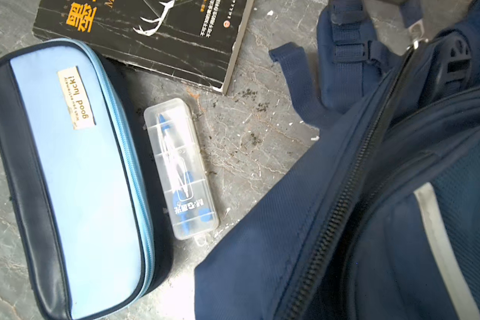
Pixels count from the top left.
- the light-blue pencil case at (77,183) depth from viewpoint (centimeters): 22.9
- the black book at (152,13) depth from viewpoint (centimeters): 25.8
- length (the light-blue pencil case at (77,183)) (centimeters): 23.3
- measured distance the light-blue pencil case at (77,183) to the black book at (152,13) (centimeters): 17.1
